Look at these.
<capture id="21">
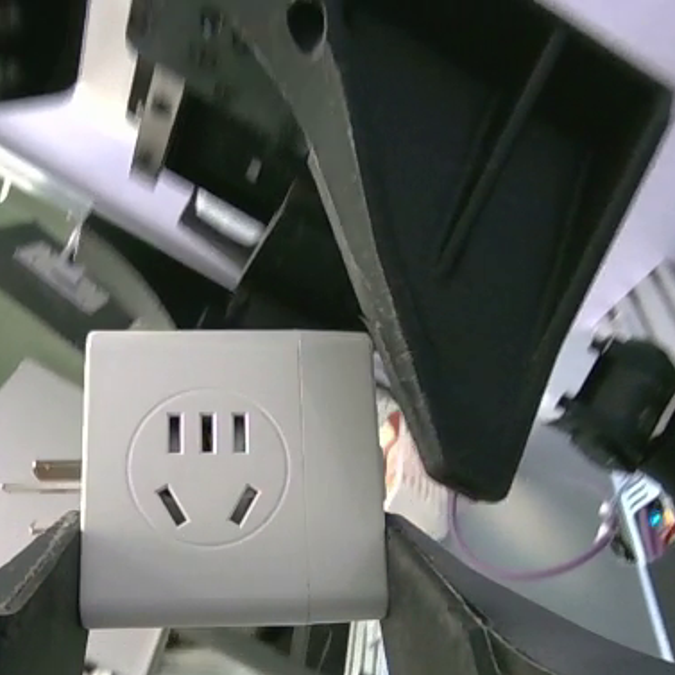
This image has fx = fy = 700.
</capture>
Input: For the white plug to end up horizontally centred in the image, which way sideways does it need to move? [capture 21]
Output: right
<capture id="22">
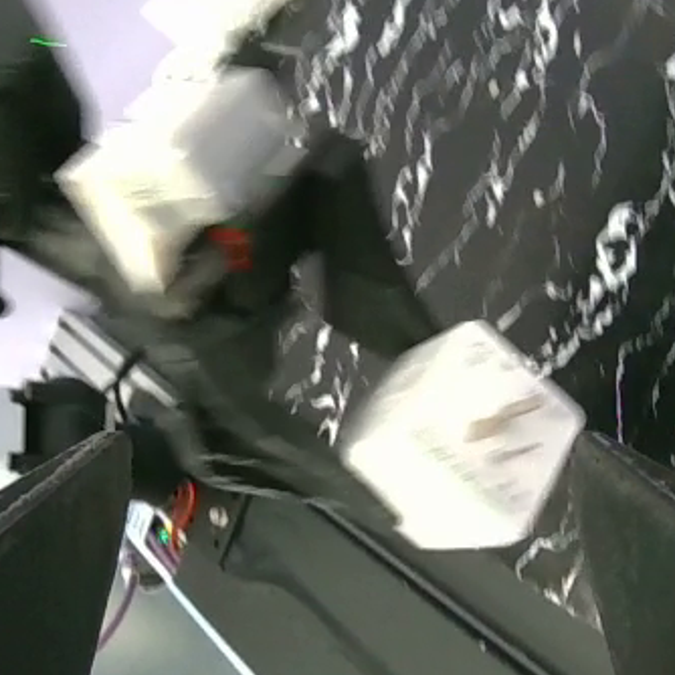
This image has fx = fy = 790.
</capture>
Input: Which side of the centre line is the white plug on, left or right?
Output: right
